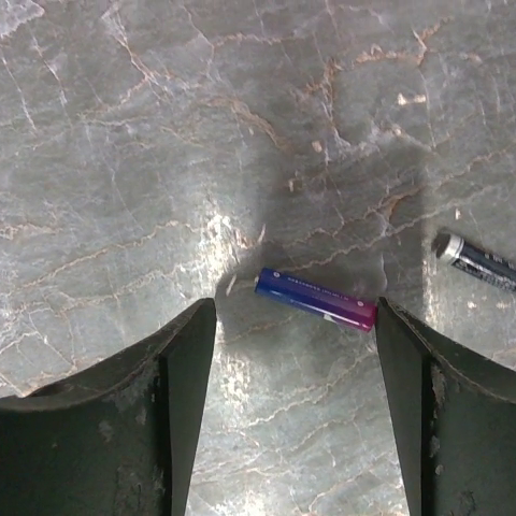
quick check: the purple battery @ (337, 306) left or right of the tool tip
right
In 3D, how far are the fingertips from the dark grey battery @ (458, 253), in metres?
0.059 metres
